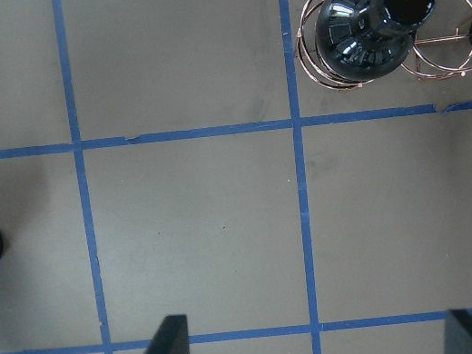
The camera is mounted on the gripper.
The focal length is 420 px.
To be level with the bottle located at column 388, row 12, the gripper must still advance 2.4 inches.
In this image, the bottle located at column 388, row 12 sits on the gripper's right.
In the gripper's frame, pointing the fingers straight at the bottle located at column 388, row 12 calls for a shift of 1.6 inches to the right and 5.1 inches up.
